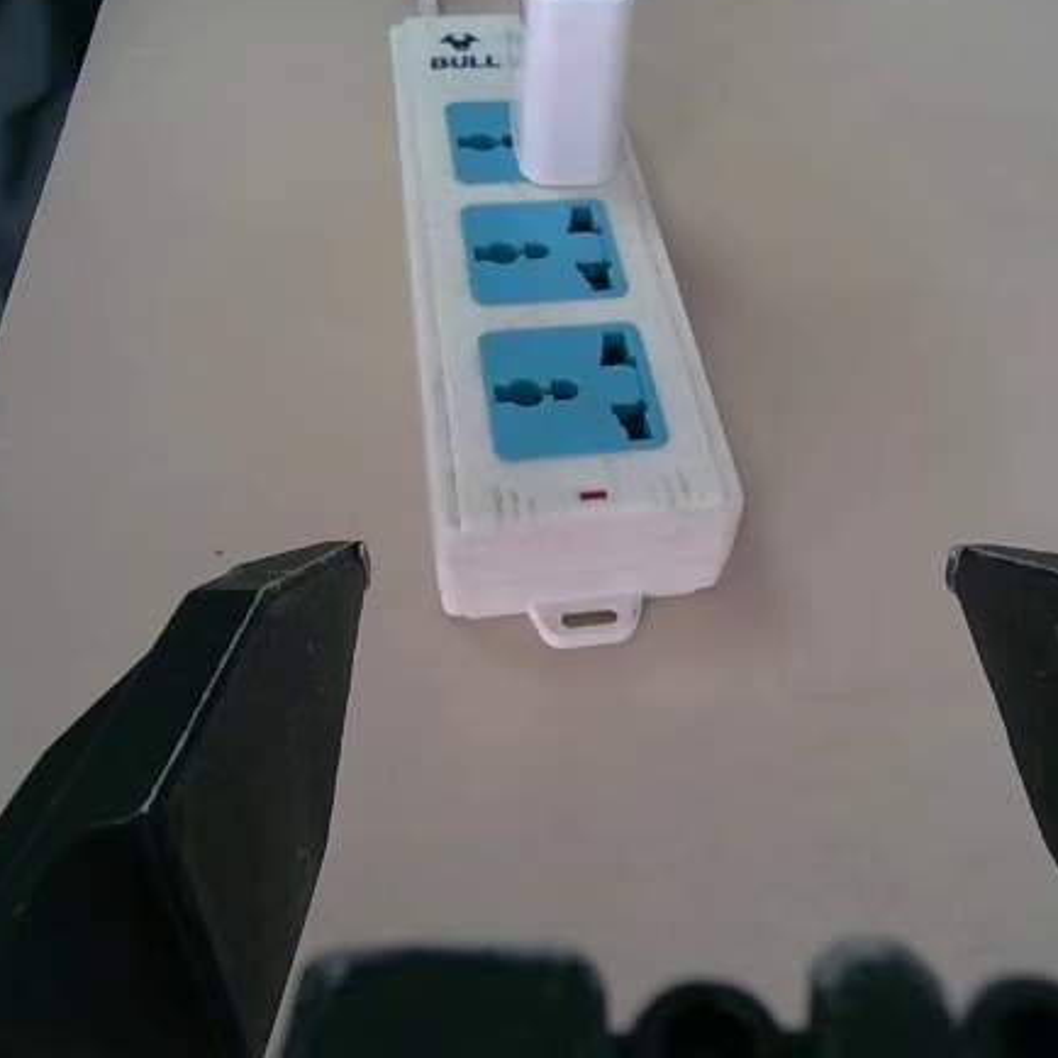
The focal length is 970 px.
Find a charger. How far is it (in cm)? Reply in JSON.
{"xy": [569, 47], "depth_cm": 20.4}
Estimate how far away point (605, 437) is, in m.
0.185
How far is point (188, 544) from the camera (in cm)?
19.6
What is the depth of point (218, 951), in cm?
6.3
